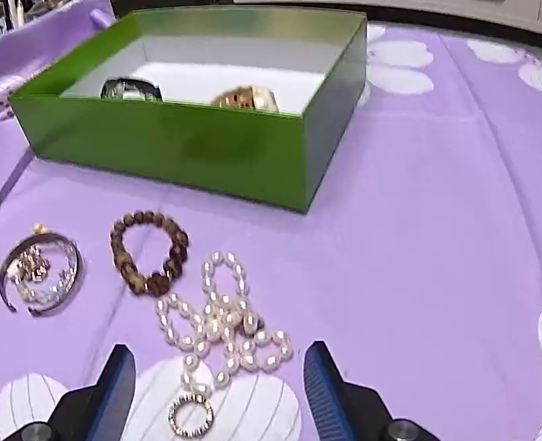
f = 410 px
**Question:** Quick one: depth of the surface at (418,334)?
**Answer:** Roughly 20.7 cm from the viewpoint.

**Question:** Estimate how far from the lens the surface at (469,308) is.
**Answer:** Roughly 21.5 cm.

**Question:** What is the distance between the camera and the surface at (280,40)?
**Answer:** It's about 39.6 cm away.

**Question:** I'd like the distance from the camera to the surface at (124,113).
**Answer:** The depth is 26.6 cm.

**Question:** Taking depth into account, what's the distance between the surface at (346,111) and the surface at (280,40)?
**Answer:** My estimate is 13.0 cm.

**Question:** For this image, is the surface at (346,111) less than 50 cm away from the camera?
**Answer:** Yes.

